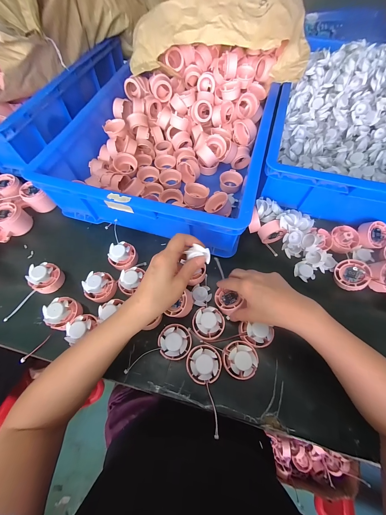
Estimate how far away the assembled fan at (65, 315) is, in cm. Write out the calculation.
Edges: (42, 312), (83, 312)
Real size ≈ 7.3 cm
Apparent size = 83 - 42 = 41 px
Focal length ≈ 200 px
Depth = focal length * real size / apparent size = 200 * 7.3 / 41 = 35.6 cm
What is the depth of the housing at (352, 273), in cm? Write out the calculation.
Edges: (333, 275), (371, 275)
Real size ≈ 7.2 cm
Apparent size = 371 - 333 = 38 px
Depth = focal length * real size / apparent size = 200 * 7.2 / 38 = 37.9 cm
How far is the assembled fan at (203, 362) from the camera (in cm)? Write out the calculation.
Edges: (203, 344), (203, 385)
Real size ≈ 6.4 cm
Apparent size = 385 - 344 = 41 px
Depth = focal length * real size / apparent size = 200 * 6.4 / 41 = 31.2 cm
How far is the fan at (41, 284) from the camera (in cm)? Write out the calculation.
Edges: (3, 318), (64, 281)
Real size ≈ 13.5 cm
Apparent size = sqrt((64 - 3)^2 + (318 - 281)^2) = 71 px
Depth = focal length * real size / apparent size = 200 * 13.5 / 71 = 38.0 cm
